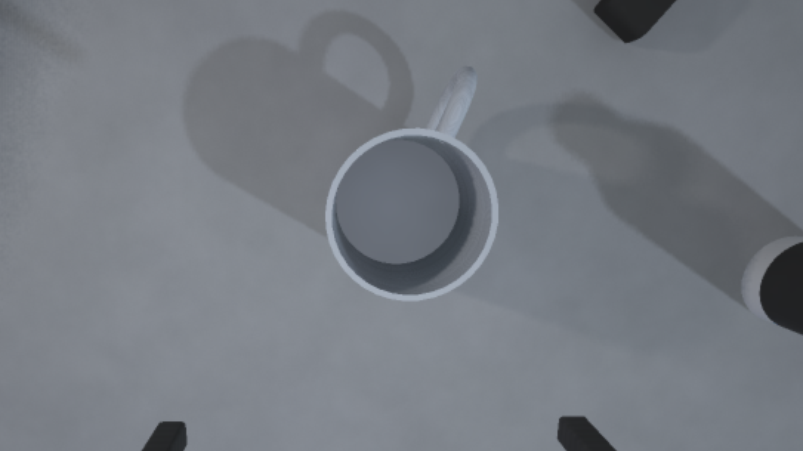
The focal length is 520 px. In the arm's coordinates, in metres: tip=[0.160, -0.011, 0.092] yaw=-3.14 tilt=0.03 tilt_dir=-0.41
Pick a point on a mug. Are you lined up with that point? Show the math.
Mug: at (414, 206)
Going straight down, the gripper lands at: (359, 274)
Offset right in the image ≈ 0.033 m
Offset up in the image ≈ 0.044 m
Image right, in the arm's axes = (cos(yaw), sin(yaw)) = (cos(-3.14), sin(-3.14)) = (-1.000, -0.002)
Image up, in the arm's axes = (-sin(yaw), cos(yaw)) = (0.002, -1.000)
Move = offset right * image right + offset up * image up = 0.033 * (-1.000, -0.002) + 0.044 * (0.002, -1.000) = (-0.033, -0.044) m
Goal = tip + move = (0.160, -0.011) + (-0.033, -0.044) = (0.127, -0.055) m
Distance to move = sqrt((-0.033)^2 + (-0.044)^2) = 0.055 m
Lined up (within 0.02 m)? 0.055 >= 0.02, so no
